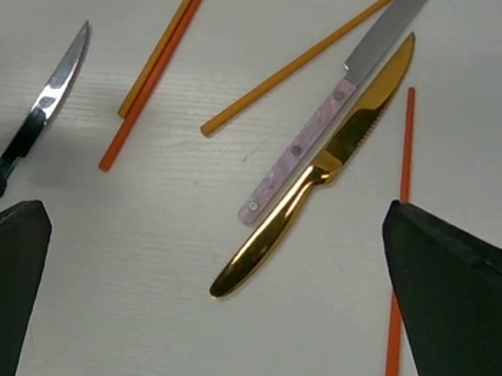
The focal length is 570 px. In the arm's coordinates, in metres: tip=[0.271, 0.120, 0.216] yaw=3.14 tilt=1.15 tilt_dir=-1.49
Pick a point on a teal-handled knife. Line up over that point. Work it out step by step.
Teal-handled knife: at (52, 98)
Where the gripper would land: (278, 264)
Error right in the picture ≈ -0.160 m
Error up in the picture ≈ 0.121 m
Picture right, in the arm's axes = (cos(yaw), sin(yaw)) = (cos(3.14), sin(3.14)) = (-1.000, 0.002)
Picture up, in the arm's axes = (-sin(yaw), cos(yaw)) = (-0.002, -1.000)
Move = error right * picture right + error up * picture up = -0.160 * (-1.000, 0.002) + 0.121 * (-0.002, -1.000) = (0.160, -0.121) m
Target = tip + move = (0.271, 0.120) + (0.160, -0.121) = (0.431, -0.001) m
Distance to move = sqrt(0.160^2 + (-0.121)^2) = 0.201 m
Lined up before moving (within 0.02 m)? 0.201 >= 0.02, so no
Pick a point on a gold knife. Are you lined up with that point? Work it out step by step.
Gold knife: at (326, 165)
Where the gripper would land: (278, 264)
Error right in the picture ≈ 0.033 m
Error up in the picture ≈ 0.060 m
Picture right, in the arm's axes = (cos(yaw), sin(yaw)) = (cos(3.14), sin(3.14)) = (-1.000, 0.002)
Picture up, in the arm's axes = (-sin(yaw), cos(yaw)) = (-0.002, -1.000)
Move = error right * picture right + error up * picture up = 0.033 * (-1.000, 0.002) + 0.060 * (-0.002, -1.000) = (-0.033, -0.060) m
Target = tip + move = (0.271, 0.120) + (-0.033, -0.060) = (0.238, 0.060) m
Distance to move = sqrt((-0.033)^2 + (-0.060)^2) = 0.068 m
Lined up (within 0.02 m)? 0.068 >= 0.02, so no
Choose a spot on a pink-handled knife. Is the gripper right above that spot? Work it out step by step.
Pink-handled knife: at (403, 9)
Where the gripper would land: (278, 264)
Error right in the picture ≈ 0.091 m
Error up in the picture ≈ 0.166 m
Picture right, in the arm's axes = (cos(yaw), sin(yaw)) = (cos(3.14), sin(3.14)) = (-1.000, 0.002)
Picture up, in the arm's axes = (-sin(yaw), cos(yaw)) = (-0.002, -1.000)
Move = error right * picture right + error up * picture up = 0.091 * (-1.000, 0.002) + 0.166 * (-0.002, -1.000) = (-0.091, -0.166) m
Target = tip + move = (0.271, 0.120) + (-0.091, -0.166) = (0.180, -0.046) m
Distance to move = sqrt((-0.091)^2 + (-0.166)^2) = 0.189 m
Lined up (within 0.02 m)? 0.189 >= 0.02, so no
